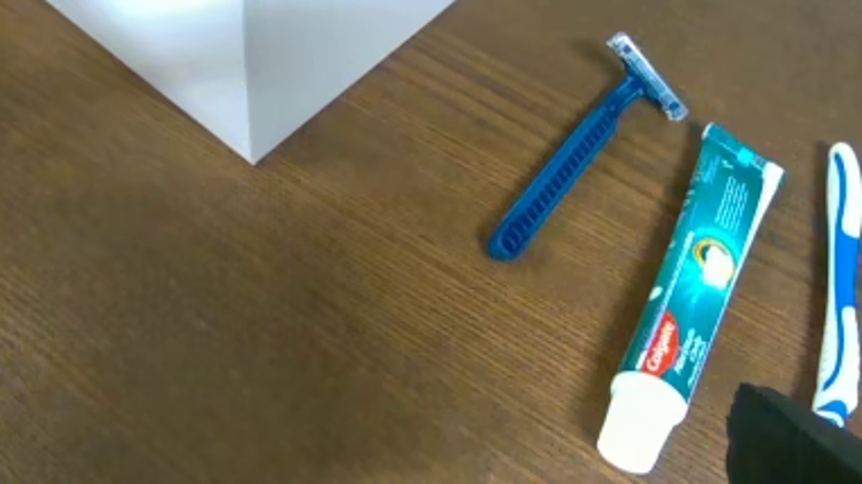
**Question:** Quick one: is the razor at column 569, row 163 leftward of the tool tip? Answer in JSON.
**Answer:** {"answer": false}

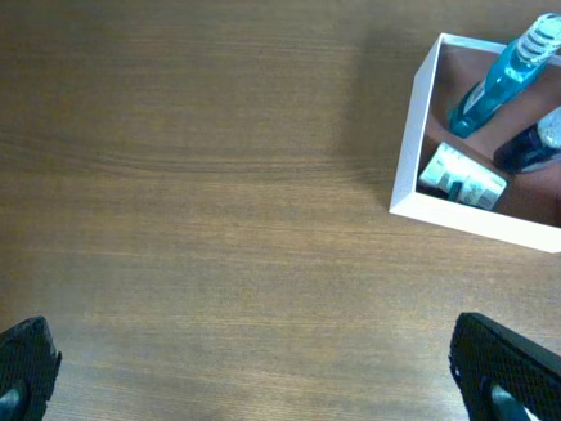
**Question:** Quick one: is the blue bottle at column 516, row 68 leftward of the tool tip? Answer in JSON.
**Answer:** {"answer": false}

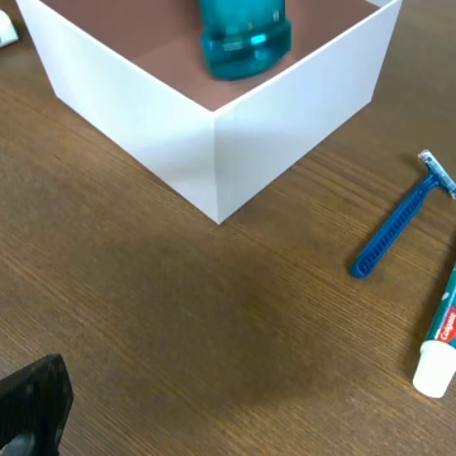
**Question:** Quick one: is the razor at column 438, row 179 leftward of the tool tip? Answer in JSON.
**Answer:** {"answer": false}

